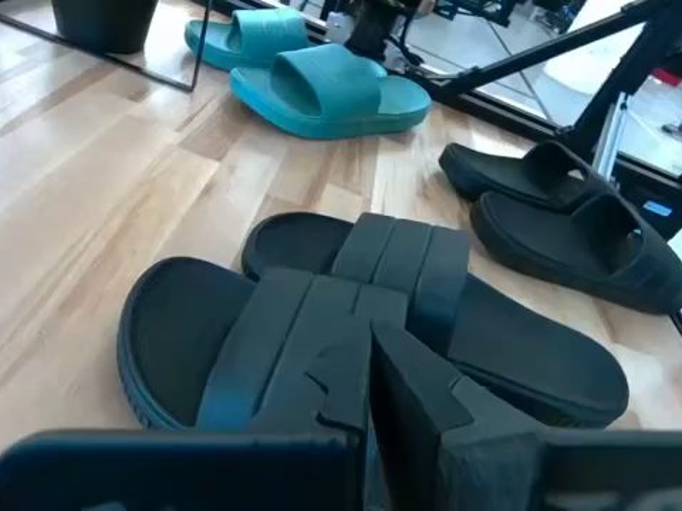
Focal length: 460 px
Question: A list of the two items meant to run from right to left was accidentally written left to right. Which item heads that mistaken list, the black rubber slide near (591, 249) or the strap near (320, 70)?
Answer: the strap

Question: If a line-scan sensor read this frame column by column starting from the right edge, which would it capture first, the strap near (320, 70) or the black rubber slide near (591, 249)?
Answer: the black rubber slide

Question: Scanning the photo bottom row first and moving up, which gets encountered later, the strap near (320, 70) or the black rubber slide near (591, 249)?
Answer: the strap

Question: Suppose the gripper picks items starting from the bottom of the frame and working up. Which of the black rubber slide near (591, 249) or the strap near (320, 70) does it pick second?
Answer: the strap

